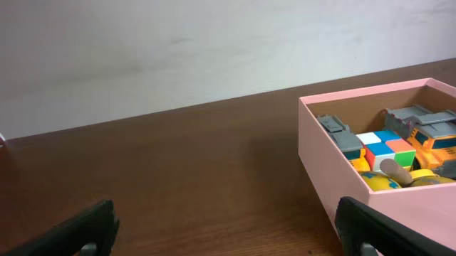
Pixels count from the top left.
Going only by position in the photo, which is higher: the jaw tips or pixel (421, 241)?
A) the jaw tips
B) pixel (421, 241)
A) the jaw tips
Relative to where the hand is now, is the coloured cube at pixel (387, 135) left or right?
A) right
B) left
A) right
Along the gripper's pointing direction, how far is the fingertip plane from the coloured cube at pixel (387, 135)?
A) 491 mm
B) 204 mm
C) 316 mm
B) 204 mm
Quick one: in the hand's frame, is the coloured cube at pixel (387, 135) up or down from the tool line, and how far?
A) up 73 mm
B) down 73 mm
B) down 73 mm
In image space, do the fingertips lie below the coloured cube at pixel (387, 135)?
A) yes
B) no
A) yes
